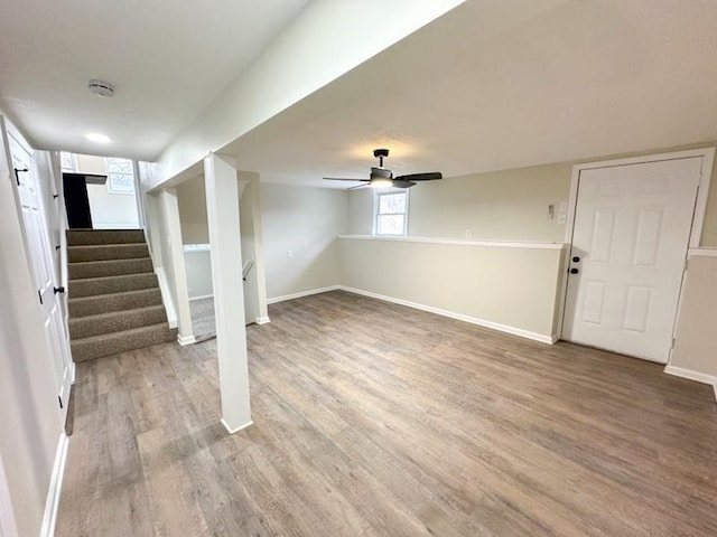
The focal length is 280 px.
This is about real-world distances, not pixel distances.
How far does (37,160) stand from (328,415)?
3.91 meters

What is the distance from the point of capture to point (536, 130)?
2426 millimetres

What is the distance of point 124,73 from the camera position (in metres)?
1.58

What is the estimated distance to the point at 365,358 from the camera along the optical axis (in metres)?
3.29

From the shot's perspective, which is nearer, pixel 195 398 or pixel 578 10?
pixel 578 10

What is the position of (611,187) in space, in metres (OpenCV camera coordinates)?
(2.89, -0.93, 3.24)

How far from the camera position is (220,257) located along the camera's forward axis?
76.5 inches

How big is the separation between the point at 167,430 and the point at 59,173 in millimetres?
4512

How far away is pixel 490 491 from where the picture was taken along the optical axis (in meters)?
1.66

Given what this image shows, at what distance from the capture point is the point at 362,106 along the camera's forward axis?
196cm

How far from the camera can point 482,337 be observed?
385 centimetres

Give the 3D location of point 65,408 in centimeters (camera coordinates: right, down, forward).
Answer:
(-244, 117, 235)

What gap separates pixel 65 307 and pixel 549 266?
5820 millimetres

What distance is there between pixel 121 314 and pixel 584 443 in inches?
197

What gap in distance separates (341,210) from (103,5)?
17.7 feet

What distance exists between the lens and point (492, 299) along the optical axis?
13.6 feet

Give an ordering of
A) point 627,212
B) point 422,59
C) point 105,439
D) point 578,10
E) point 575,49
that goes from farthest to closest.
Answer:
point 627,212
point 105,439
point 575,49
point 578,10
point 422,59

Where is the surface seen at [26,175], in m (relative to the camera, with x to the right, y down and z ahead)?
(-2.65, -0.75, 2.26)

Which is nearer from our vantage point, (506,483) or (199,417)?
(506,483)

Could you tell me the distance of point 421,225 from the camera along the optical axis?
5.22m

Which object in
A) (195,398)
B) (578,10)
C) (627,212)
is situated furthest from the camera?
(627,212)

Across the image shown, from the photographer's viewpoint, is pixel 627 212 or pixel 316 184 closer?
pixel 627 212

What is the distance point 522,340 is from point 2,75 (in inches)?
200
